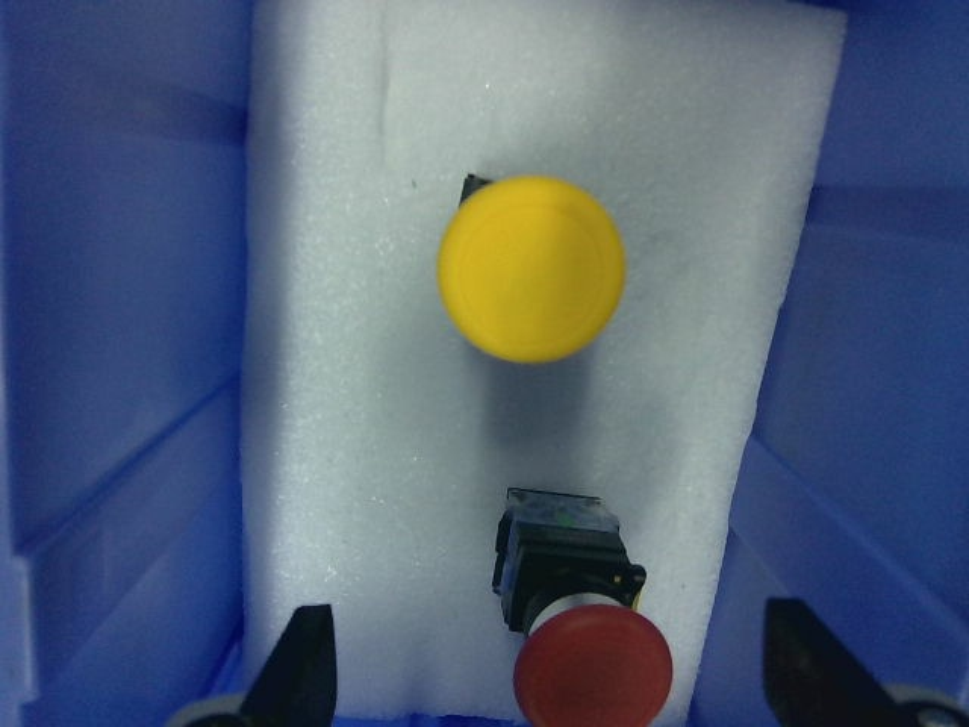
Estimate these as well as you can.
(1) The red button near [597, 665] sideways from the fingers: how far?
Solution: 13 mm to the right
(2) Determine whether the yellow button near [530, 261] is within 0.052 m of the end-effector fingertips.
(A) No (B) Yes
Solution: A
